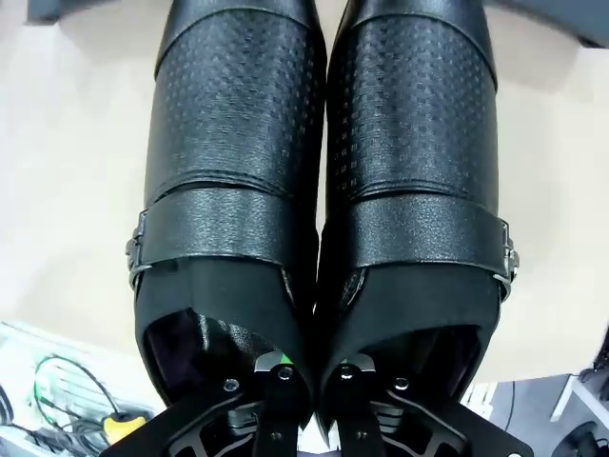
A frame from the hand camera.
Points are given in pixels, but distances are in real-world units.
**Measure pixel x=470, y=88 to pixel x=539, y=140, straight line.**
About 9.0 inches.

**How far is pixel x=470, y=88 from where the picture was taken?**
Its depth is about 4.3 inches.

**So how far away from us is pixel x=39, y=259 in this picture?**
It's 13.1 inches away.

**camera to pixel x=545, y=111 distance pls**
Pixel x=545, y=111 sits about 10.2 inches away.

